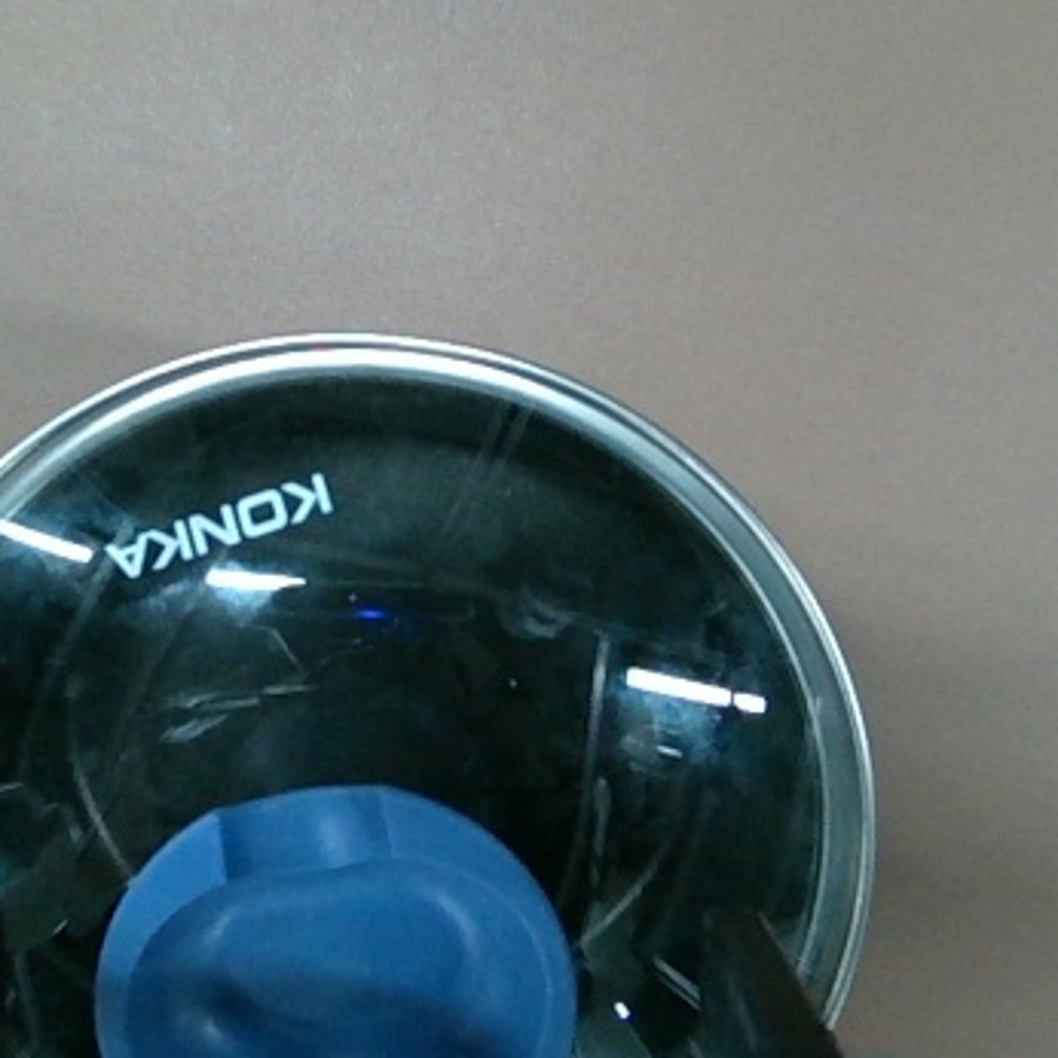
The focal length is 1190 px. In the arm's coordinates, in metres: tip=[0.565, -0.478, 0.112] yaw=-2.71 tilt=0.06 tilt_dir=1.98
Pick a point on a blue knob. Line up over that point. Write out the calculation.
Blue knob: pixel (340, 967)
Going straight down, the gripper lands at: (357, 932)
Error right in the picture ≈ -0.001 m
Error up in the picture ≈ 0.008 m (measured in the arm's xy plane; from this camera angle, the point appears below the landing spot)
Picture right, in the arm's axes = (cos(yaw), sin(yaw)) = (cos(-2.71), sin(-2.71)) = (-0.908, -0.418)
Picture up, in the arm's axes = (-sin(yaw), cos(yaw)) = (0.418, -0.908)
Move = error right × picture right + error up × picture up = -0.001 × (-0.908, -0.418) + 0.008 × (0.418, -0.908) = (0.004, -0.007) m
Goal = tip + move = (0.565, -0.478) + (0.004, -0.007) = (0.569, -0.485) m
Length of the move = √(0.004² + (-0.007)²) = 0.008 m
Lined up before the move (within 0.02 m)? 0.008 < 0.02, so yes
